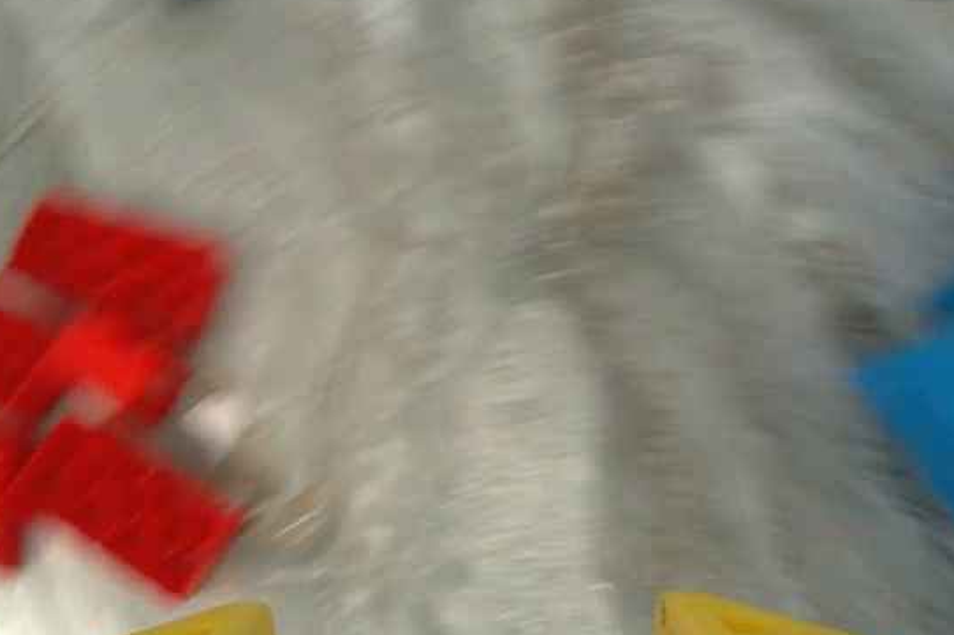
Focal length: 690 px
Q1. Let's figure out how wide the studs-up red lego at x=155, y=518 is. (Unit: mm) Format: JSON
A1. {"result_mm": 31}

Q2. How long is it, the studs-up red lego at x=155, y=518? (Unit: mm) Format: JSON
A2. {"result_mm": 67}

